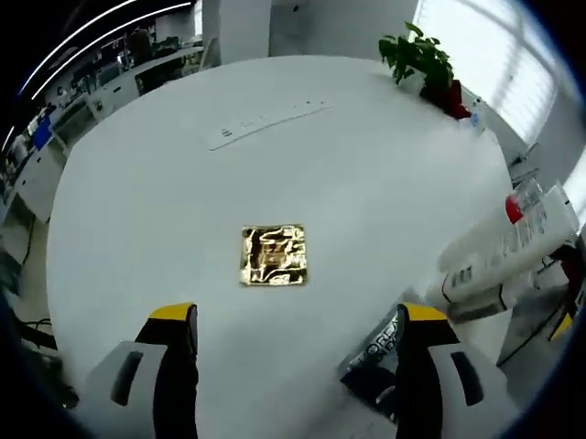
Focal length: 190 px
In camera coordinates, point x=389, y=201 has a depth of 23.8 cm.
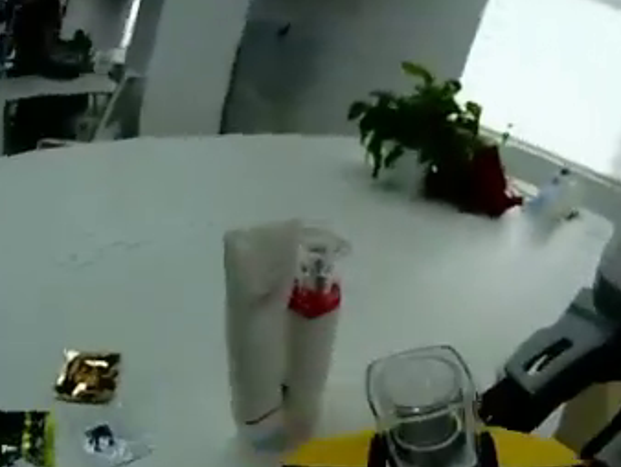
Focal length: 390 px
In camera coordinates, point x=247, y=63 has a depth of 356.7 cm.
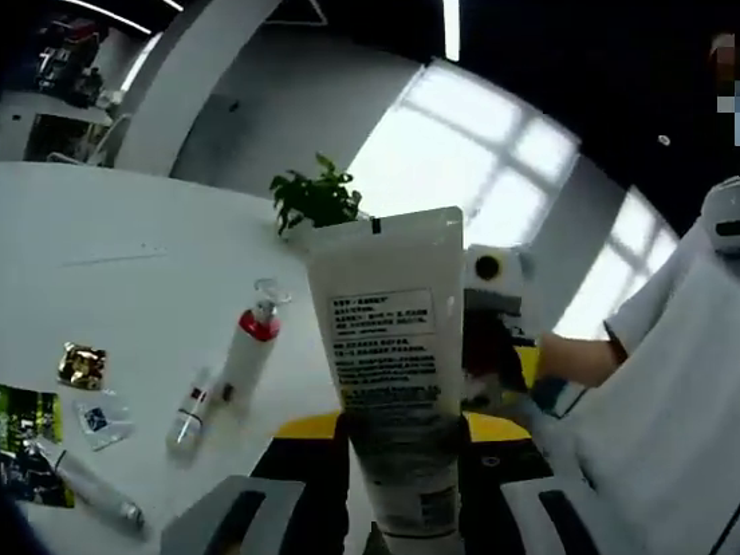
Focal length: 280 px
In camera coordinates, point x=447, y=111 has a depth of 229.9 cm.
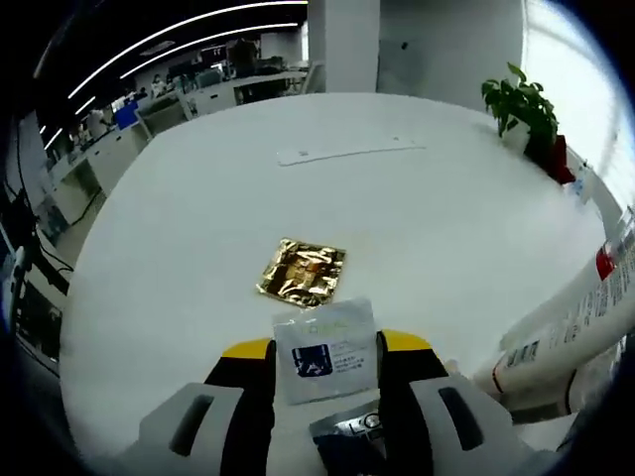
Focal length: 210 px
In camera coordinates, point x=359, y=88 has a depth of 219.3 cm.
